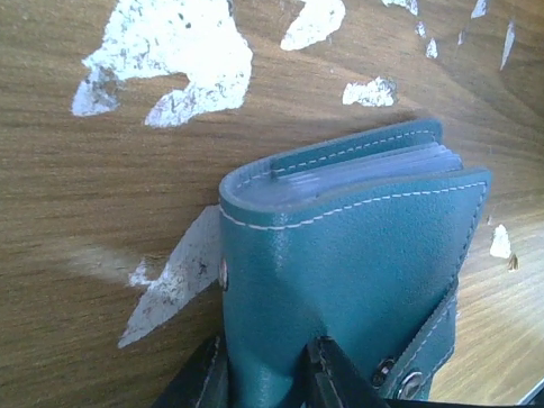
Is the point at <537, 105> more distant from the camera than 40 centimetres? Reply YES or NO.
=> NO.
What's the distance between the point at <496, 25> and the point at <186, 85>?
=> 10.8 centimetres.
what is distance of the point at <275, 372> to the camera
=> 8.1 centimetres.
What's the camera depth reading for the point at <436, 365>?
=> 12.1 centimetres.
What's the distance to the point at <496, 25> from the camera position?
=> 13.4 centimetres.
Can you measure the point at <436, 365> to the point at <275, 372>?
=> 6.1 centimetres.
